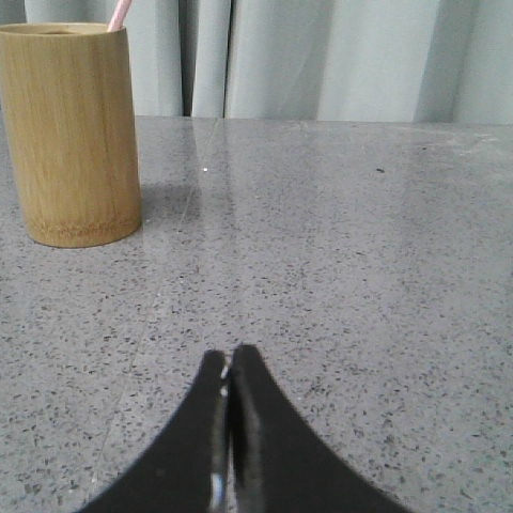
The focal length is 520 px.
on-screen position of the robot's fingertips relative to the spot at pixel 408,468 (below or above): above
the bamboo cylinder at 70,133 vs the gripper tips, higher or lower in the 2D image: higher
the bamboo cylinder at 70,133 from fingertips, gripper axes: 10cm left; 2cm up; 21cm forward
